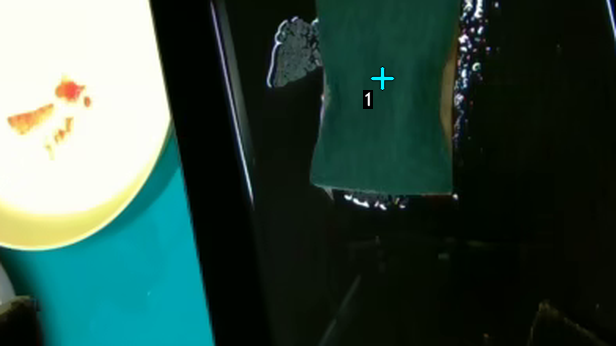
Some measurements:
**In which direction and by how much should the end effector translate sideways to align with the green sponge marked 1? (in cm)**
3.8cm to the right

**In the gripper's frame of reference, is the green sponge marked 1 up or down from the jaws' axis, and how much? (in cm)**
1.0cm up

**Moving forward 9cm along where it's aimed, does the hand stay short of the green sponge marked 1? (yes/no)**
yes

